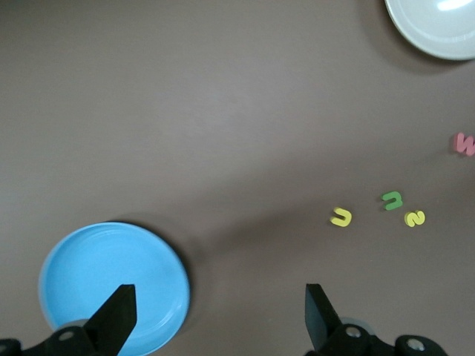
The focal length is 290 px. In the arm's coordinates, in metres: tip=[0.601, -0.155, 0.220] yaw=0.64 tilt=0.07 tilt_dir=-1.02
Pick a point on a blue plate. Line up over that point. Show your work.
Blue plate: pixel (105, 256)
Where the gripper would land: (233, 200)
Offset right in the image ~ -0.179 m
Offset up in the image ~ -0.075 m
Image right, in the arm's axes = (cos(yaw), sin(yaw)) = (cos(0.64), sin(0.64)) = (0.802, 0.597)
Image up, in the arm's axes = (-sin(yaw), cos(yaw)) = (-0.597, 0.802)
Move = offset right * image right + offset up * image up = -0.179 * (0.802, 0.597) + (-0.075) * (-0.597, 0.802) = (-0.099, -0.167) m
New position = tip + move = (0.601, -0.155) + (-0.099, -0.167) = (0.502, -0.322) m
Distance to move = sqrt((-0.099)**2 + (-0.167)**2) = 0.194 m
Lined up to begin with (within 0.02 m)? 0.194 >= 0.02, so no
